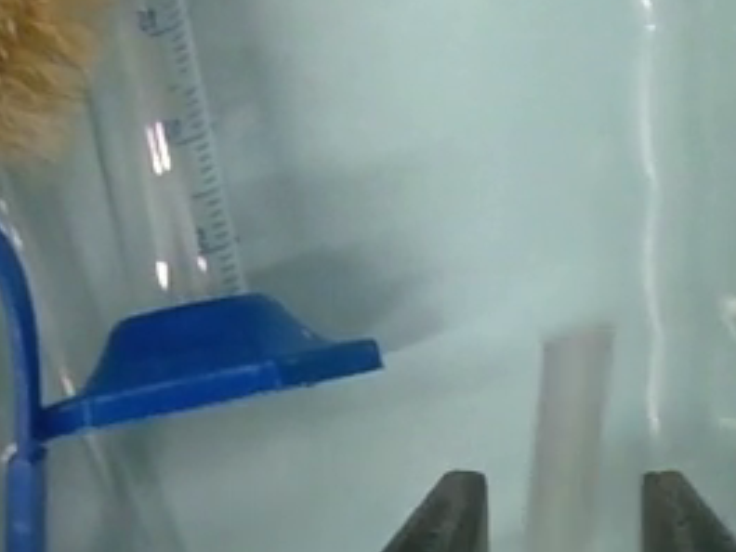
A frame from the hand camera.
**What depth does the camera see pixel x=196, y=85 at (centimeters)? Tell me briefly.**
Pixel x=196, y=85 has a depth from the camera of 23.5 cm.

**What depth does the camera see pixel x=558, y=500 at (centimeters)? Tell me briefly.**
Pixel x=558, y=500 has a depth from the camera of 23.7 cm.

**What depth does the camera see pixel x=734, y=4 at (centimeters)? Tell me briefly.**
Pixel x=734, y=4 has a depth from the camera of 22.3 cm.

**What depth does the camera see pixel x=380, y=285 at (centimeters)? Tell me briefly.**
Pixel x=380, y=285 has a depth from the camera of 23.8 cm.

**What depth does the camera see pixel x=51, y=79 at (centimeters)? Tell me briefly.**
Pixel x=51, y=79 has a depth from the camera of 19.2 cm.

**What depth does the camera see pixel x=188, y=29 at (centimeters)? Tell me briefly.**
Pixel x=188, y=29 has a depth from the camera of 23.6 cm.

